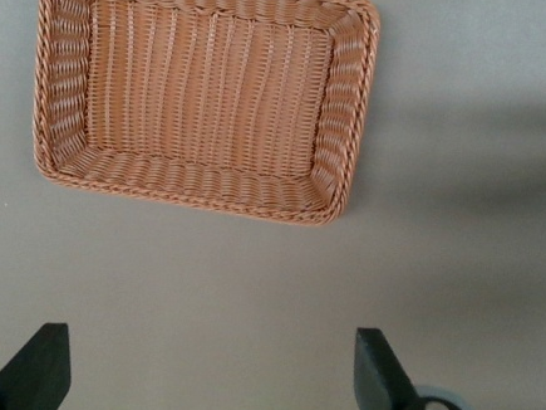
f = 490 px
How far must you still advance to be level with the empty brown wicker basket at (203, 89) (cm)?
Roughly 41 cm.
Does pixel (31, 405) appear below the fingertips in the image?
Yes.
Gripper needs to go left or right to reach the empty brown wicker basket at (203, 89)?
Left.
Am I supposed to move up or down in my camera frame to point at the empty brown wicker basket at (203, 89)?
Up.
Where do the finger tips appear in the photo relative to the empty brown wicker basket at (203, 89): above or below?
Below.
